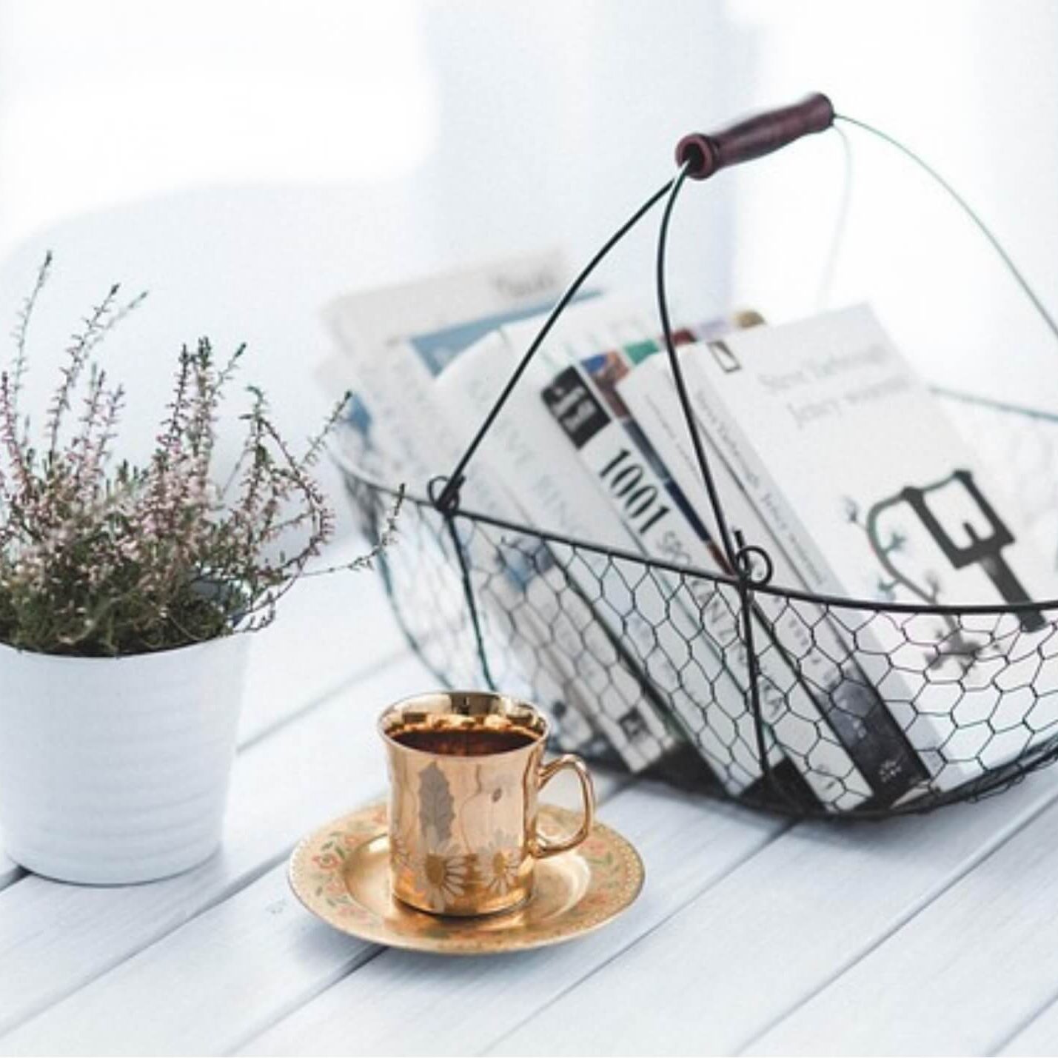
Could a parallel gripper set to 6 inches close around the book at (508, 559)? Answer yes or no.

yes

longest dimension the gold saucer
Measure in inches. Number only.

4.5

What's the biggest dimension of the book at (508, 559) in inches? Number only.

8.0

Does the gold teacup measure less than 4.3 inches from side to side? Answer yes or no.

yes

